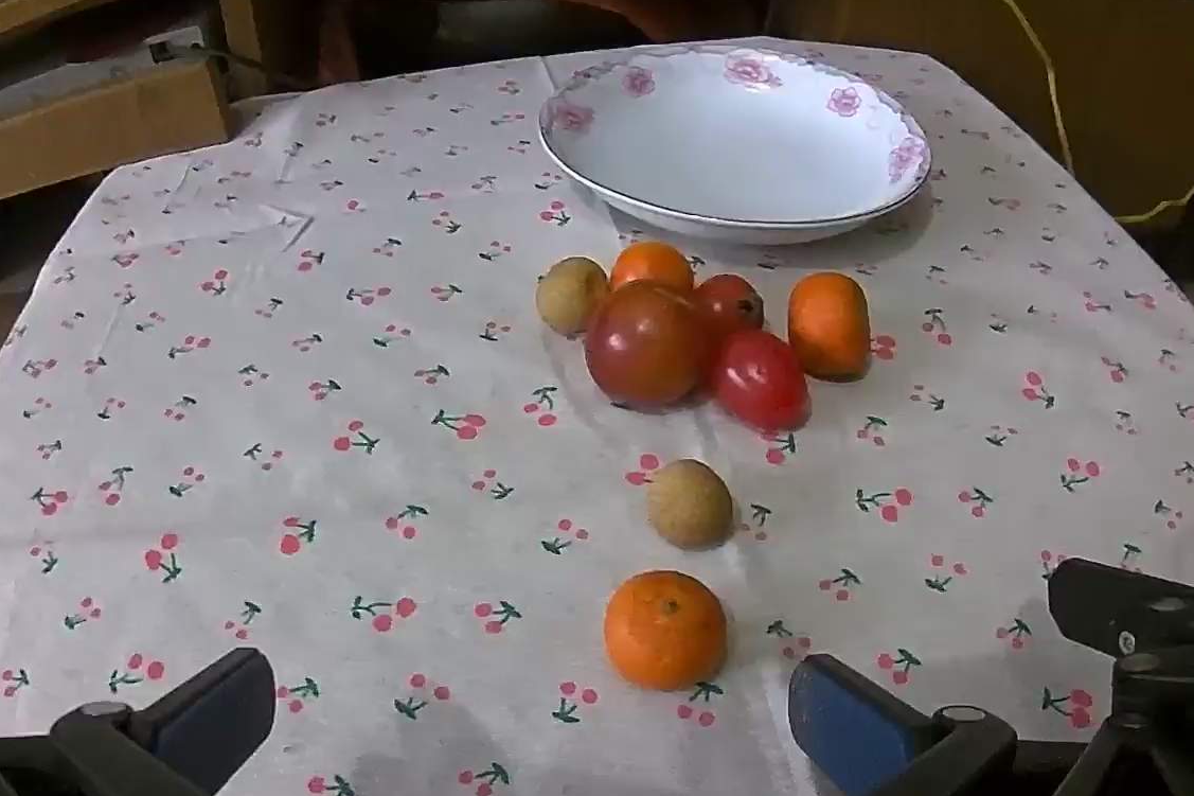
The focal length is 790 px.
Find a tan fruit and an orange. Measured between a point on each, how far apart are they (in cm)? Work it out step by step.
Tan fruit: pixel (692, 511), depth ≈ 22.0 cm
Orange: pixel (662, 626), depth ≈ 19.1 cm
Offset across the image ≈ 3.0 cm
Depth offset = 22.0 - 19.1 = 2.9 cm
Straight-line distance = sqrt(offset across the image^2 + depth offset^2) = sqrt(3.0^2 + 2.9^2) = 4.2 cm
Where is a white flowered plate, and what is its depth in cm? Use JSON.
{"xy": [727, 143], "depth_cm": 36.7}
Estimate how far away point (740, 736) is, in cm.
19.3
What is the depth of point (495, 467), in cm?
25.8
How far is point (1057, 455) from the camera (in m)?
0.237
